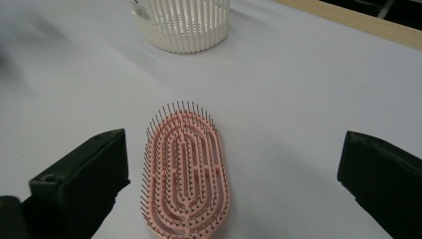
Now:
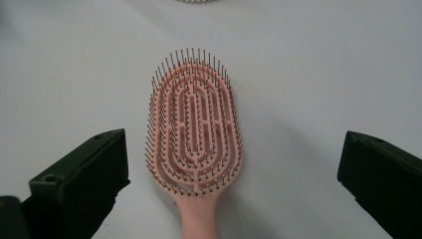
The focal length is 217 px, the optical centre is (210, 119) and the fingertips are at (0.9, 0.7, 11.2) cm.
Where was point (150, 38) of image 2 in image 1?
[145, 90]
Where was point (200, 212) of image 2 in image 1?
out of view
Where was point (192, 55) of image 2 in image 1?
[182, 107]
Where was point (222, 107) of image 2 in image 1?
[210, 152]
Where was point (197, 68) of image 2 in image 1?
[187, 117]
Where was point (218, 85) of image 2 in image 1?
[206, 131]
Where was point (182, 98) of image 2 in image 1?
[174, 145]
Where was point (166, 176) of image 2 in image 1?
[160, 222]
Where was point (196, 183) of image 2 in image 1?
[187, 228]
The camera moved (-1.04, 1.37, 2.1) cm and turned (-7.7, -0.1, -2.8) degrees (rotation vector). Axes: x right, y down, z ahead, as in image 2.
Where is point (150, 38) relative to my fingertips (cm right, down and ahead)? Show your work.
Same point in image 1: (145, 90)
Lens distortion: small
Corrected for the turn = (145, 90) rotated by (7.7, 0.1, 2.8) degrees = (146, 56)
Parallax in y = 56 - 38 = 18 px
Pixels from centre = 56 - 119 = -63 px
Depth = (focal length * move down - pixels from centre * move ahead) / parallax = (217 * 1.37 - (-63) * 2.1) / 18 = (297.29 - (-132.3)) / 18 = 429.59 / 18 = 23.9 cm
Right of the camera = (x - centre x) * depth / focal length = (150 - 210) * 23.9 / 217 = -6.6 cm
Down from the camera = (y - centre y) * depth / focal length = (38 - 119) * 23.9 / 217 = -8.9 cm
From the fingertips = (right, down, depth) - fingertips = (-6.6, -8.9, 23.9) - (0.9, 0.7, 11.2) = (-7.5, -9.6, 12.7) cm
Would closing now pinch that exact spot? no
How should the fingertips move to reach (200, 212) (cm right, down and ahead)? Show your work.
Same point in image 1: out of view, so can't triangulate
Depth by eye ~ 13.4 cm
Right of the camera = (x - centre x) * depth / focal length = (200 - 210) * 13.4 / 217 = -0.6 cm
Down from the camera = (y - centre y) * depth / focal length = (212 - 119) * 13.4 / 217 = 5.7 cm
From the fingertips = (right, down, depth) - fingertips = (-0.6, 5.7, 13.4) - (0.9, 0.7, 11.2) = (-1.5, 5.0, 2.2) cm
Would closing now pinch that exact spot? no
